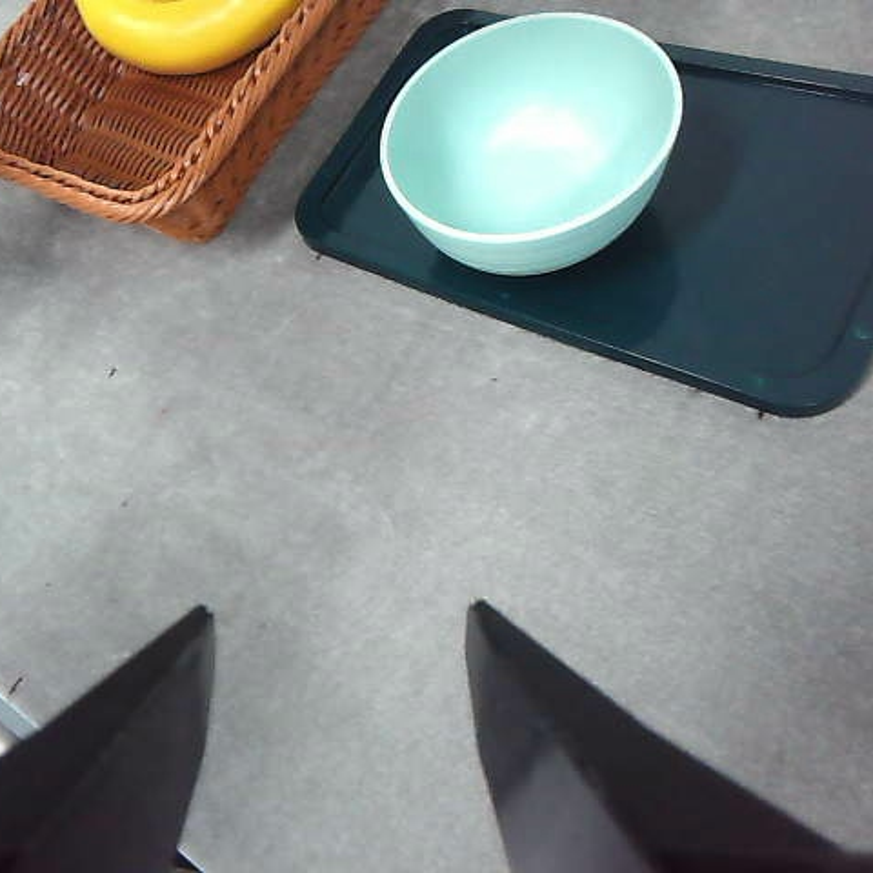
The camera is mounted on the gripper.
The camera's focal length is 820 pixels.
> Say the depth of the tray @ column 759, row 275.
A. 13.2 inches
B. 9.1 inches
A.
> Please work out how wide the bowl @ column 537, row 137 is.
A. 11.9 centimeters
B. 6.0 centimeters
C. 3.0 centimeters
A.
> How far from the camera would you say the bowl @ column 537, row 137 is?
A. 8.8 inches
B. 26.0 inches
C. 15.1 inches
C.
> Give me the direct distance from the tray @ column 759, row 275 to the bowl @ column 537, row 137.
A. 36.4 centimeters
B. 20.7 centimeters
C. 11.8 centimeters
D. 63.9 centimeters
C.
